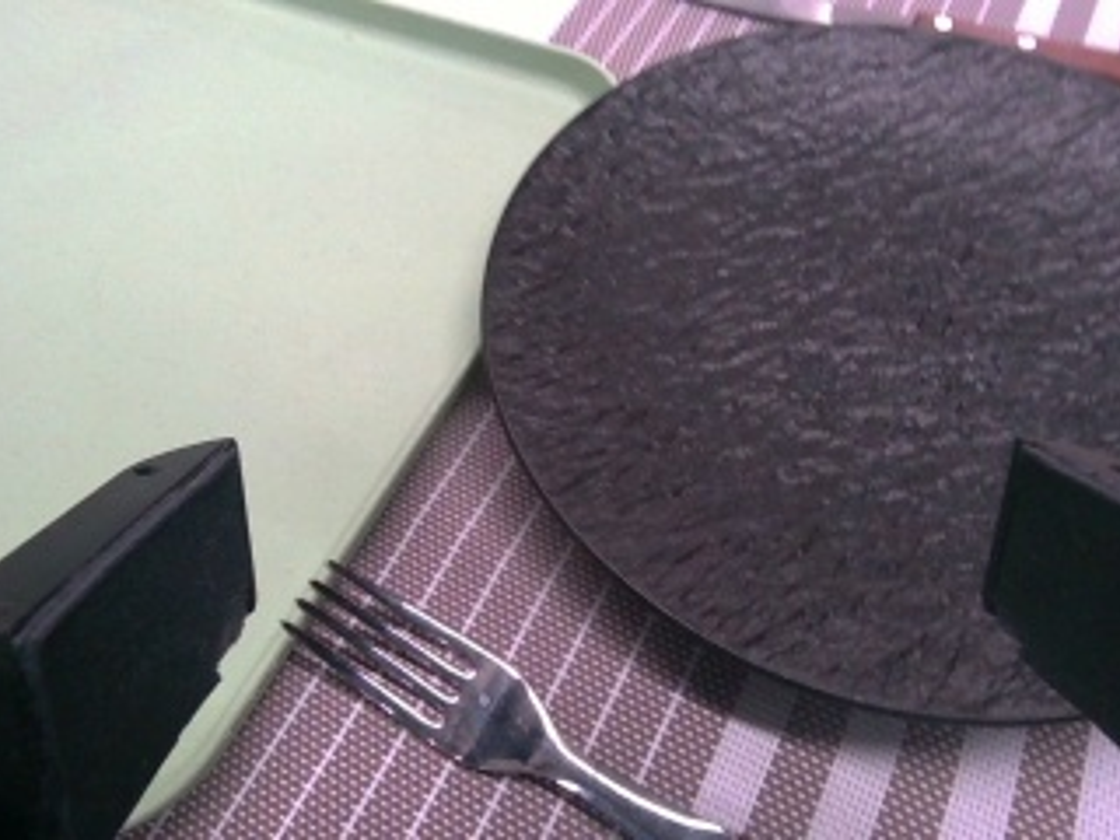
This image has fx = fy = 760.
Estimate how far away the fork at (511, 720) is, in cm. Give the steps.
Real size ≈ 1.9 cm
Opposite edges: (479, 769), (530, 693)
Size in the image = √((530 − 479)² + (769 − 693)²) = 92 px
Distance from the camera = focal length × real size / size in the image = 760 × 1.9 / 92 = 15.7 cm
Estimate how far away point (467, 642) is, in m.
0.18
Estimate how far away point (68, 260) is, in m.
0.25
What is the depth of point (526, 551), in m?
0.19
